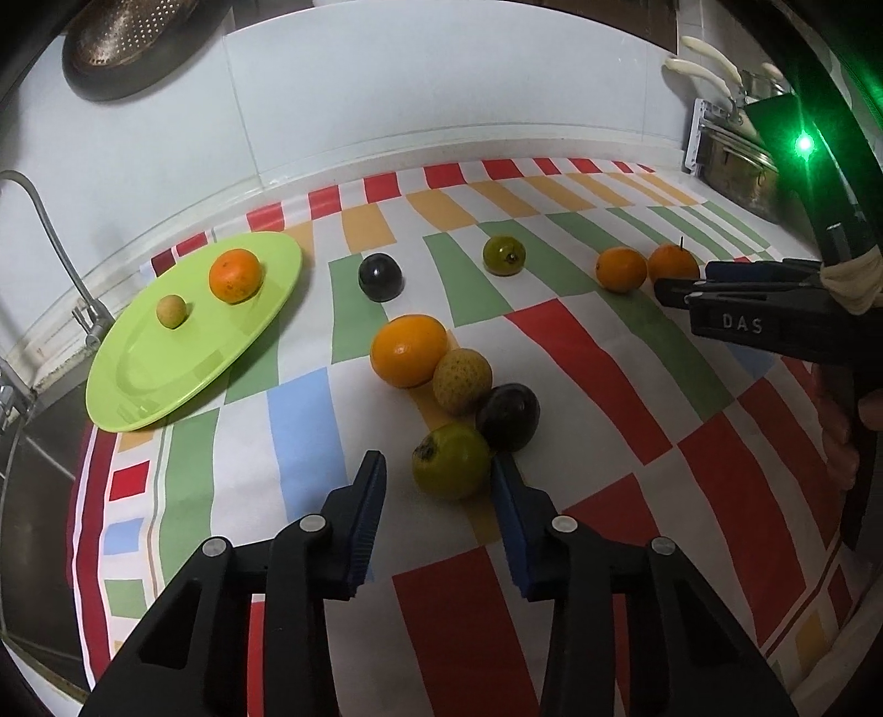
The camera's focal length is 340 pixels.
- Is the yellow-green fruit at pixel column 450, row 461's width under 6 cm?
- yes
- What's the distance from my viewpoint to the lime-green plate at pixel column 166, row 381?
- About 17.4 cm from the camera.
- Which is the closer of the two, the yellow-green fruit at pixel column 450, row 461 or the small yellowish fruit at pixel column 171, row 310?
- Going with the yellow-green fruit.
